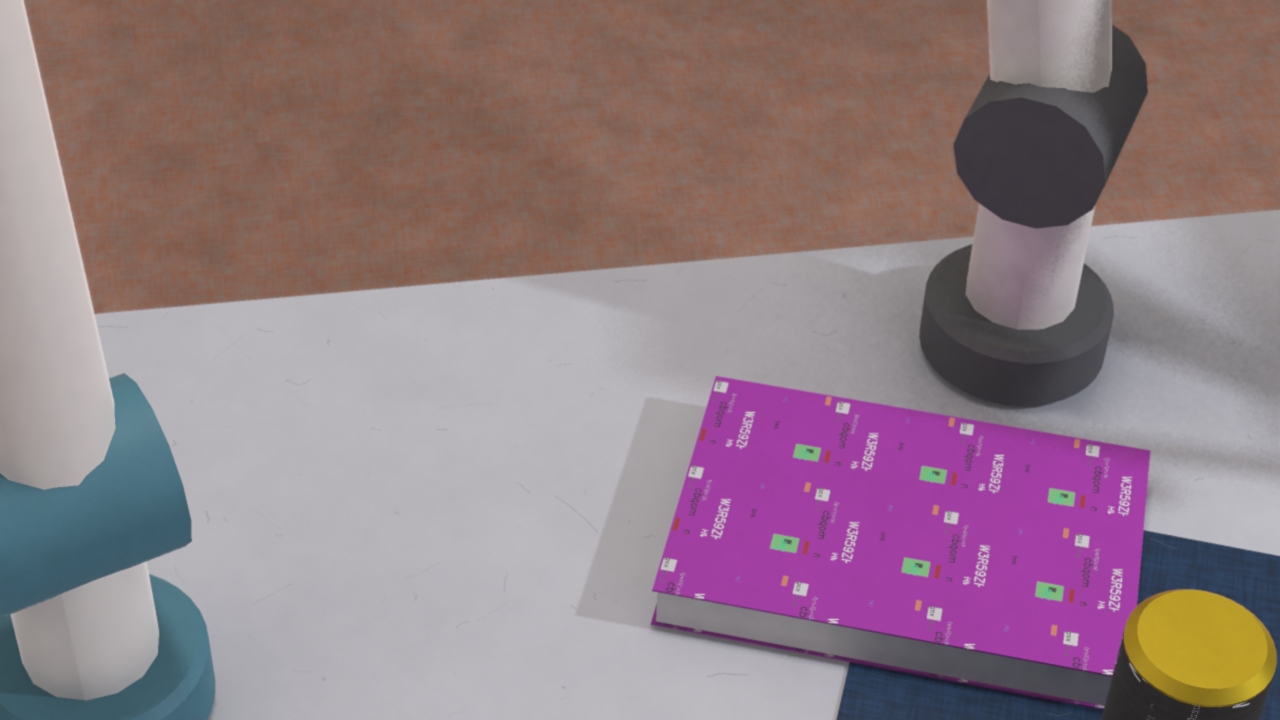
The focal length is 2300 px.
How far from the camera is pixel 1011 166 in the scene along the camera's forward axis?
100.2cm

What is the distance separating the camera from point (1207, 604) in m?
0.82

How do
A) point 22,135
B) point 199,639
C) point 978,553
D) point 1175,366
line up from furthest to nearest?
point 1175,366 > point 978,553 > point 199,639 > point 22,135

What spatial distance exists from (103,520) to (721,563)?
0.888ft

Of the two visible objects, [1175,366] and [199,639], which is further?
[1175,366]

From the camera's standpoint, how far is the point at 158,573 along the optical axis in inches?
39.19

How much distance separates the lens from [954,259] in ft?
3.64

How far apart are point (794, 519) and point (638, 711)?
113 mm

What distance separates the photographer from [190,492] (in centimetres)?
103.1

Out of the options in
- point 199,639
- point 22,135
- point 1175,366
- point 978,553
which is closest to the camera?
point 22,135

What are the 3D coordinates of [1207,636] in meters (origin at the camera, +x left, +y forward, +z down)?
(-0.198, 0.805, 0.097)

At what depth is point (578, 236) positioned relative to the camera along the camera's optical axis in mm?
2228

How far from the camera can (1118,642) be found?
949mm

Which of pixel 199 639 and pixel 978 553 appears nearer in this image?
pixel 199 639

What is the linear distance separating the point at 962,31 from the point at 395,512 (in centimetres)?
160.1

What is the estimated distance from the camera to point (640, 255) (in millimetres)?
2209

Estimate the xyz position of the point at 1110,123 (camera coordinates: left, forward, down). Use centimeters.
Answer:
(-20.2, 99.0, -10.2)

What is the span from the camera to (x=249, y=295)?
215.3 cm

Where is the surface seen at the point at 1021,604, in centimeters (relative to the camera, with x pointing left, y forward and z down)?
(-15.9, 96.3, 10.2)

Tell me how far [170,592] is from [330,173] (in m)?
1.38

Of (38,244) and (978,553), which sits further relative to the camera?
(978,553)

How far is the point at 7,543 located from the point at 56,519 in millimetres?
19

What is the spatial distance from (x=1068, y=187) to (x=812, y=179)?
4.299ft
